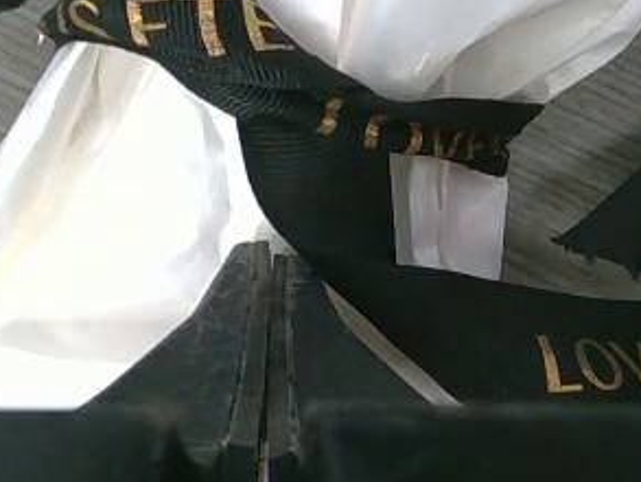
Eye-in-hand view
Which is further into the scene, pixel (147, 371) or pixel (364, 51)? pixel (364, 51)
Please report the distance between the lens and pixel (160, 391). 0.087 meters
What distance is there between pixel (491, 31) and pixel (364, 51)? 0.019 meters
